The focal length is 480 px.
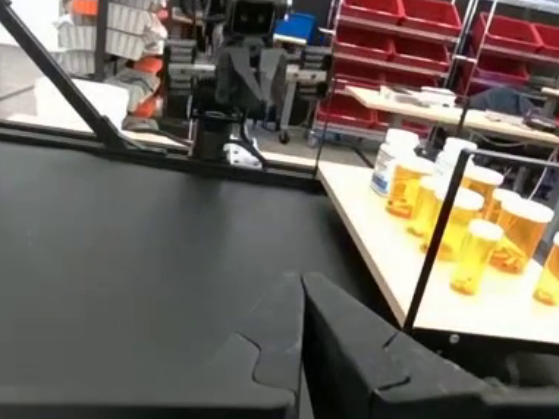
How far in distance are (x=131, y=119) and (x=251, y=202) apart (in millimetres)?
2461

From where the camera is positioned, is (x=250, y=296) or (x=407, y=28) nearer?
(x=250, y=296)

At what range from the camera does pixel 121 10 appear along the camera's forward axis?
2457 millimetres

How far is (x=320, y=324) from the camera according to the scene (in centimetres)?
8.2

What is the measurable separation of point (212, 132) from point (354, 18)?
3756mm

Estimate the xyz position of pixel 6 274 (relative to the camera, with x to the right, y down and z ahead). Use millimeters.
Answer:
(-229, 55, 383)

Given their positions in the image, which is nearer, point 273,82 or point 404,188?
point 273,82

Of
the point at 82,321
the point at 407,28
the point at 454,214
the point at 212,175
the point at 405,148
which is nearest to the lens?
the point at 82,321

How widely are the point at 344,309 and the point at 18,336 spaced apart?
31.6 centimetres

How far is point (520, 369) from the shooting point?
0.384 metres

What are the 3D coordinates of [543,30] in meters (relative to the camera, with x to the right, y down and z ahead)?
(2.420, -1.654, 4.479)

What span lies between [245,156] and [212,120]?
8.7cm

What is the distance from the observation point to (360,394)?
65mm

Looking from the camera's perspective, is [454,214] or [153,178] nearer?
[454,214]

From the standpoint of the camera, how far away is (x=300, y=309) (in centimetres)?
8.3

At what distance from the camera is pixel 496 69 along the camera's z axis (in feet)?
14.905

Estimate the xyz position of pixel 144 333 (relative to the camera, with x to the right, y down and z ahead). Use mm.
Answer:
(-103, 94, 353)

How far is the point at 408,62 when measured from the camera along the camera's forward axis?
4.220 meters

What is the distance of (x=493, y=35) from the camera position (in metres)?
4.448

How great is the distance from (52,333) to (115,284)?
0.256ft

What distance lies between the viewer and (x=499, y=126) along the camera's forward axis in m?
2.665

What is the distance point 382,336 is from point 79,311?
34.0cm

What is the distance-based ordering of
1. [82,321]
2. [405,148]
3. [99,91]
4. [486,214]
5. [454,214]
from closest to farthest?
1. [82,321]
2. [454,214]
3. [486,214]
4. [405,148]
5. [99,91]
